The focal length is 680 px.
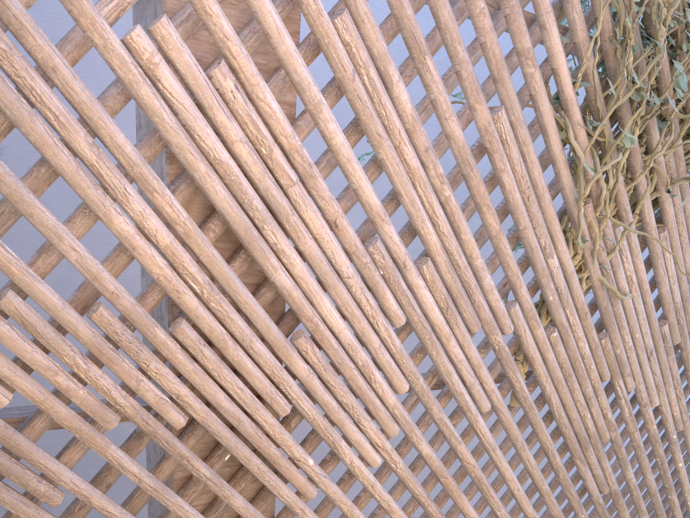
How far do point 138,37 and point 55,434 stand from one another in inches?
74.5

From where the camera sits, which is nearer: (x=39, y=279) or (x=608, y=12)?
(x=39, y=279)

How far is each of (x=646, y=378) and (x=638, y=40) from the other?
919 mm

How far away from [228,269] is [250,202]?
113mm

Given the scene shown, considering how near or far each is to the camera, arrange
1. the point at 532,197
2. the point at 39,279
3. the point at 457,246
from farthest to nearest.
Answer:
the point at 532,197, the point at 457,246, the point at 39,279

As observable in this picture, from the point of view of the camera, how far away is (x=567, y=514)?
2.11m

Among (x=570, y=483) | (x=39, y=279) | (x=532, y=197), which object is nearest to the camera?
(x=39, y=279)

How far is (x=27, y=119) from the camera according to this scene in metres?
1.03

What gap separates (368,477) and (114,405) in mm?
612

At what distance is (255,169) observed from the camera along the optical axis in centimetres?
125

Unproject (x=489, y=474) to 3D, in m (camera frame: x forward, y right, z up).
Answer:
(1.83, 0.41, -0.57)

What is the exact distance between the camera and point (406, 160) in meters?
1.45

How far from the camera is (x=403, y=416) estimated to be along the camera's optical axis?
1.52 meters

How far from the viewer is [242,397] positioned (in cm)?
126

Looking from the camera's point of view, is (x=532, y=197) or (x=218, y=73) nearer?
(x=218, y=73)

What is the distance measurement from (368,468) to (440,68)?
176 centimetres

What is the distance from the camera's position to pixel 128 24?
2.64m

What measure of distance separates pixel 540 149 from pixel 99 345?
293 centimetres

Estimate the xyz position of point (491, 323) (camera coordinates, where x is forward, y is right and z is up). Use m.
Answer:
(1.65, 0.35, -0.15)

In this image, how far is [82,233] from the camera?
1.14m

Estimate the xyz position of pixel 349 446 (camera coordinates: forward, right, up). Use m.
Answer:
(1.44, 0.01, -0.39)

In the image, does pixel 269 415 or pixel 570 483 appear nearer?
pixel 269 415

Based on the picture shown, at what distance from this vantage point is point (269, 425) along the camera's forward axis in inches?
51.3
